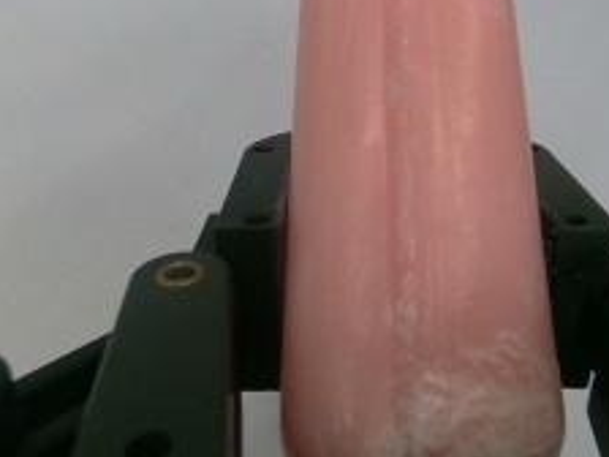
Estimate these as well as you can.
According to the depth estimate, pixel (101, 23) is 209 millimetres from the camera.
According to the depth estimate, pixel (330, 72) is 85 millimetres from the camera.
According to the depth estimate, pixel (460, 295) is 71 millimetres from the camera.
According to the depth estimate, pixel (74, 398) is 74 millimetres from the camera.
